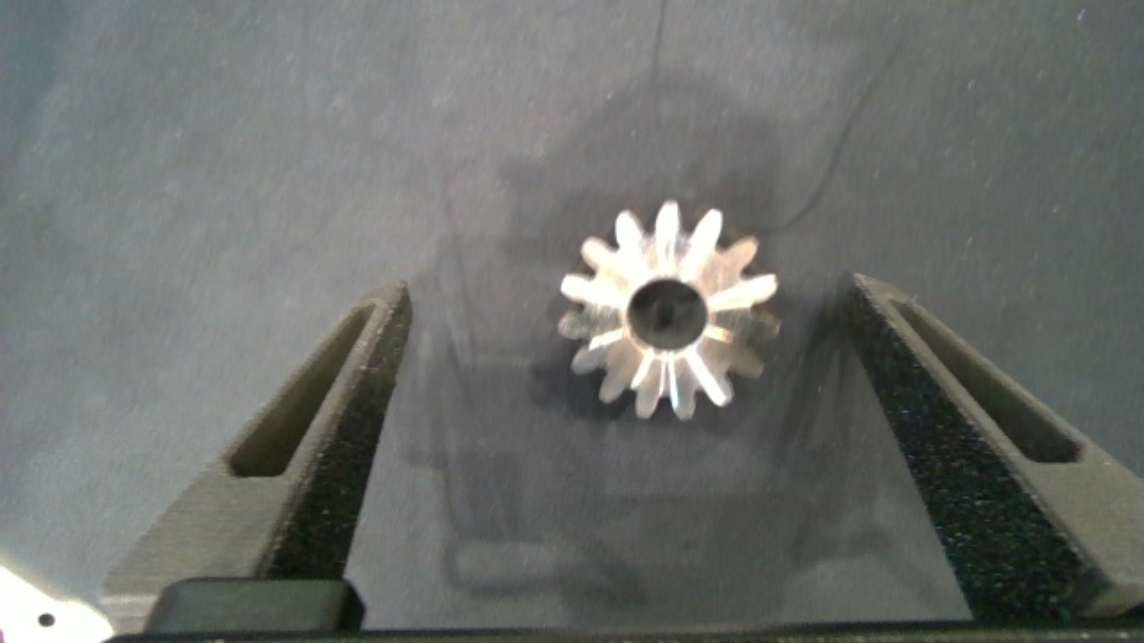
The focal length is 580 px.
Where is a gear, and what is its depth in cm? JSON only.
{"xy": [665, 322], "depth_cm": 11.6}
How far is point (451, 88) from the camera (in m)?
0.129
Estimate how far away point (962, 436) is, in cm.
8.5
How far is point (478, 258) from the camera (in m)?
0.138
